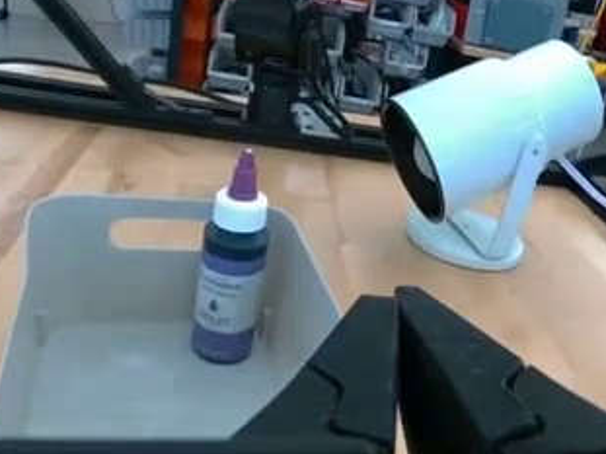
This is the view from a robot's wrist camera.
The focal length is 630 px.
Prompt: Name the side of the dark food coloring bottle at (236,234) where the white lamp isn't, right or left.
Response: left

Prompt: To grab the dark food coloring bottle at (236,234) from the side while staying clear of the white lamp, approach from its left or right side, camera's view?
Response: left

Prompt: If the dark food coloring bottle at (236,234) and the white lamp were lined up directly in front of the lens without changing how far each is from it, which would be at least partly hidden, the dark food coloring bottle at (236,234) or the white lamp?
Response: the white lamp

Prompt: Which of the dark food coloring bottle at (236,234) or the white lamp would a wiper moving downward from the image's top border reach sooner?
Response: the white lamp

Prompt: Suppose the lens is sharp at the distance of the white lamp. Is the dark food coloring bottle at (236,234) blurry from being in front of the focus or behind the focus?
Response: in front of the focus

